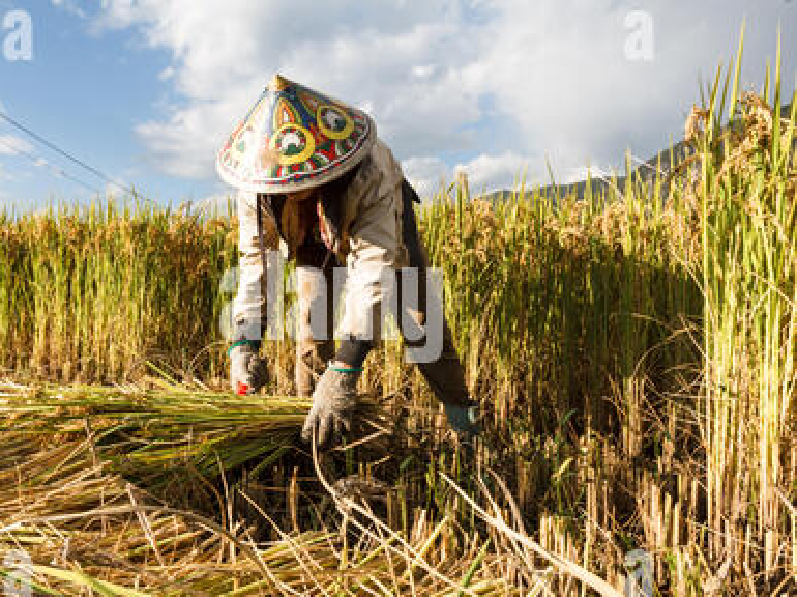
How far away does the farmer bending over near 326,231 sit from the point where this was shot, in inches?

71.7 in

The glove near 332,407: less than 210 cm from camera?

yes

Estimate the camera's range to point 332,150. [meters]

1.591 m

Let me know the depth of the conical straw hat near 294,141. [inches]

61.8 in

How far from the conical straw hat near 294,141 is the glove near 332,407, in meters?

0.673 m

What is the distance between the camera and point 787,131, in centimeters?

136.1 cm

